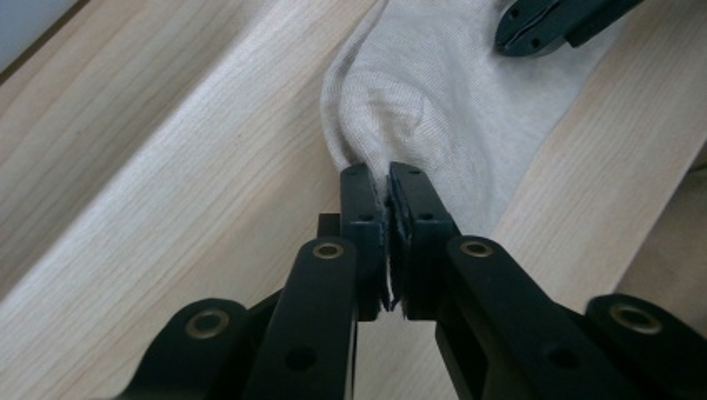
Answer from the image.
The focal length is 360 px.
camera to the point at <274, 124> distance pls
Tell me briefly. 13 centimeters.
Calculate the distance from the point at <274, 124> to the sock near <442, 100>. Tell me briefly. That's roughly 6 centimeters.
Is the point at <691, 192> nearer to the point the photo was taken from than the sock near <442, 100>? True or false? false
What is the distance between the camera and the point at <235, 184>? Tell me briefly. That's 13 centimeters.
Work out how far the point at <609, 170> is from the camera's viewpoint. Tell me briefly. About 15 centimeters.
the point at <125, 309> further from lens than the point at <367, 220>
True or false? true
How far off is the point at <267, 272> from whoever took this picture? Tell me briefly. Estimated at 13 centimeters.
